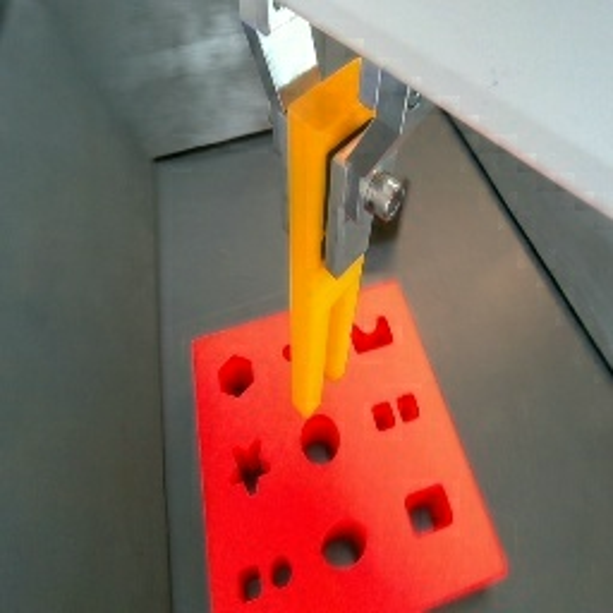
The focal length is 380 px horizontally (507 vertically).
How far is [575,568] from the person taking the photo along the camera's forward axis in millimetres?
334

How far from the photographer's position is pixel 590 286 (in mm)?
446

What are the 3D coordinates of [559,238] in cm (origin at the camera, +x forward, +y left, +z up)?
(48.0, -33.6, 6.9)

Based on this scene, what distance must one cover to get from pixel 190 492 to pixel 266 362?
0.122 meters

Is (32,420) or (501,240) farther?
(501,240)

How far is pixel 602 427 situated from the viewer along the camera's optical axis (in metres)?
0.392

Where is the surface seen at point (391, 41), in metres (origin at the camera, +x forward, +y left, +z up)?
(0.079, -0.020, 0.043)

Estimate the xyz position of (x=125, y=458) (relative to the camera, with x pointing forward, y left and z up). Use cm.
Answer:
(34.9, 16.3, -10.5)

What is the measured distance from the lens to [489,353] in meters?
0.435

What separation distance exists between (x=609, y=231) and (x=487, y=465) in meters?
0.271

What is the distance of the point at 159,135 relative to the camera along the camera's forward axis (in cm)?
59.2

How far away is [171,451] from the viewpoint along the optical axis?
389 mm

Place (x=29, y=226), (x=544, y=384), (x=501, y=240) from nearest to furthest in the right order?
(x=29, y=226), (x=544, y=384), (x=501, y=240)

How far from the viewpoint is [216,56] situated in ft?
1.949

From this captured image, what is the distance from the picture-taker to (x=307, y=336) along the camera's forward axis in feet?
0.577

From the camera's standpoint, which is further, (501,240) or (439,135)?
(439,135)

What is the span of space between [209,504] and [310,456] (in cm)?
10.4

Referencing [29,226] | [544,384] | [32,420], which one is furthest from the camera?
[544,384]

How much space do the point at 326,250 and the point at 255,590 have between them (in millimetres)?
257

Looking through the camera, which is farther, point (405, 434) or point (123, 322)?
point (123, 322)

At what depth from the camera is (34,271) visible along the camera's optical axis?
1.180ft

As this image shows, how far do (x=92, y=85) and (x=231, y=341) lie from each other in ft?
1.304

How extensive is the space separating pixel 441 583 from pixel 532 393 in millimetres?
211
